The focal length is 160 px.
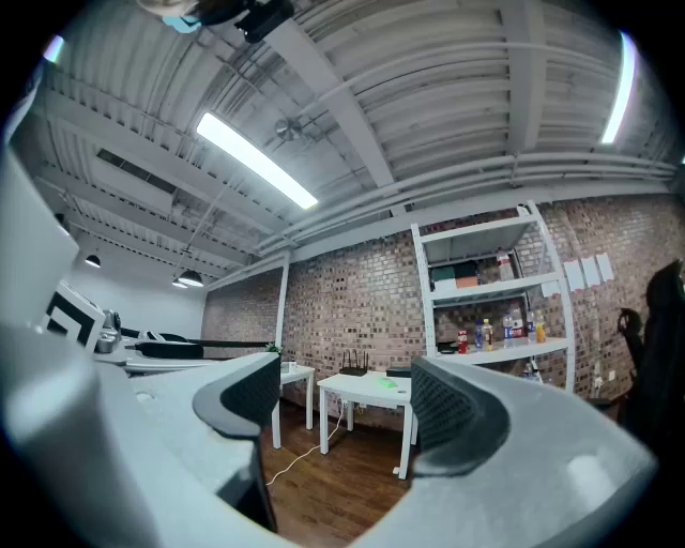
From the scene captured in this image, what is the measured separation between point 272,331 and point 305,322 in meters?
0.813

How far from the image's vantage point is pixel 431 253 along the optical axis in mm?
1332

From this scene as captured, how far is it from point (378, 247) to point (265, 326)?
2.364 m

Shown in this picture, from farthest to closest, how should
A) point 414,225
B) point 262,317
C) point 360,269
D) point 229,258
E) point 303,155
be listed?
point 229,258, point 262,317, point 360,269, point 303,155, point 414,225

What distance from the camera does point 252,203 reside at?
2.064 meters

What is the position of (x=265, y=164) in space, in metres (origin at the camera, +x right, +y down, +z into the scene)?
(-0.612, -0.856, 1.063)

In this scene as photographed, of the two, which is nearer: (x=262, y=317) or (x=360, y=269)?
(x=360, y=269)

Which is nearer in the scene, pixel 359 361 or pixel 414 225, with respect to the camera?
pixel 414 225

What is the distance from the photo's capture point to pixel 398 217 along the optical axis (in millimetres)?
1939

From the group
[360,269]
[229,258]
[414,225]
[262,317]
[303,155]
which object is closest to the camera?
[414,225]

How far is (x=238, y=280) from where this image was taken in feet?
12.301

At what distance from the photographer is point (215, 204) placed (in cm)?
169.1

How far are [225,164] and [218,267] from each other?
385.8 cm

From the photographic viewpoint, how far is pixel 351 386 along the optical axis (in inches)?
45.71

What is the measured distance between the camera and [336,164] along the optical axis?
5.300 feet

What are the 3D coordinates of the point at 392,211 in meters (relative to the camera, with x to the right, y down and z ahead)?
(0.604, -0.774, 1.913)

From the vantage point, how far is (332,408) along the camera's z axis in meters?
1.709

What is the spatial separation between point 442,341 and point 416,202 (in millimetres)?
1632

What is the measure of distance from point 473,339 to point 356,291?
1.353 metres

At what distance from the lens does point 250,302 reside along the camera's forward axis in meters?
3.164

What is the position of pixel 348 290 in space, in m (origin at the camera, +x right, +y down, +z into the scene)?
(0.056, 0.220, 2.040)

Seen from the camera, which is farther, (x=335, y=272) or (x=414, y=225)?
(x=335, y=272)

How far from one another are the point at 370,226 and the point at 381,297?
0.953 metres
